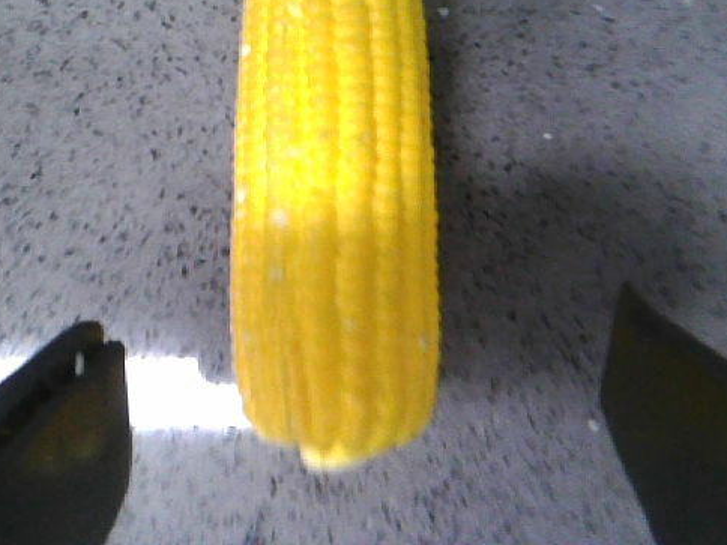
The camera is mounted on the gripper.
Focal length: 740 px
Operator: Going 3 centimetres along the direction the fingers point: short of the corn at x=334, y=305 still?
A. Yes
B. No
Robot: A. Yes
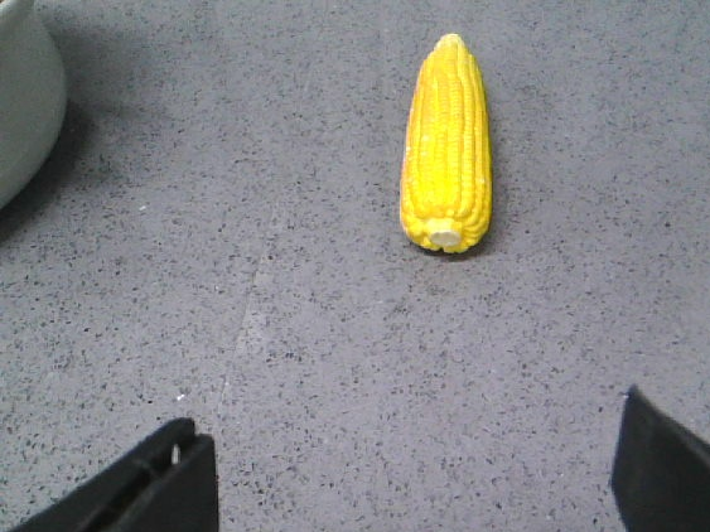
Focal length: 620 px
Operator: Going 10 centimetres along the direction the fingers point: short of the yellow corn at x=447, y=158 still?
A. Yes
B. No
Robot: A. Yes
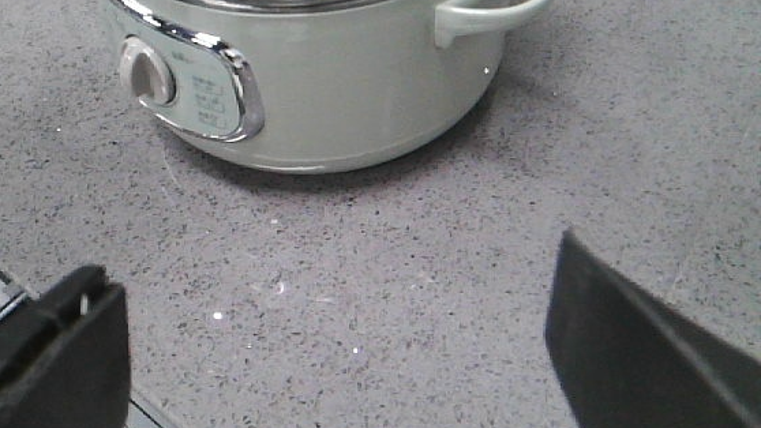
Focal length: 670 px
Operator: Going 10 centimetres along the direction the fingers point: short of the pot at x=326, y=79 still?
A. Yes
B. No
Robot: A. Yes
